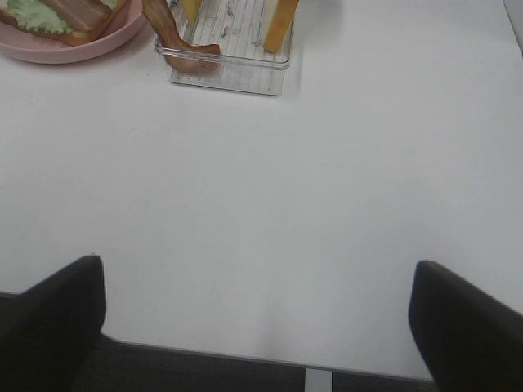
Q1. If the hand sits mid-frame, which side of it, right or left, has less room to spare because of the bacon strip at [82, 15]?
A) left
B) right
A1. A) left

Q2. If the pink plate at [20, 45] gets towed away from the middle of the image, which side goes first, right or left?
A) left
B) right
A2. A) left

Q3. Which side of the frame, right or left, is free of the pink plate at [20, 45]?
A) left
B) right
A3. B) right

